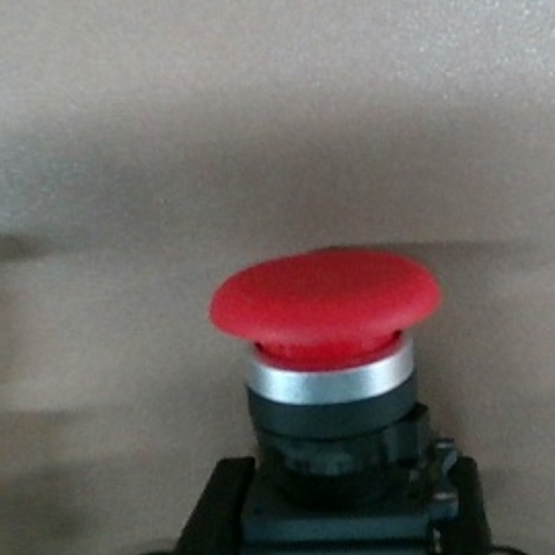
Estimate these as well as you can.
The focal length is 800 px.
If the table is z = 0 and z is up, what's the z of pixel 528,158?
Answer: Around 0.0 cm.
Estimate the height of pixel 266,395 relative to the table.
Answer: Around 2.6 cm.
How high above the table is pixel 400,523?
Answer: Around 2.9 cm.
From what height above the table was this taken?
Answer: Around 15.3 cm.
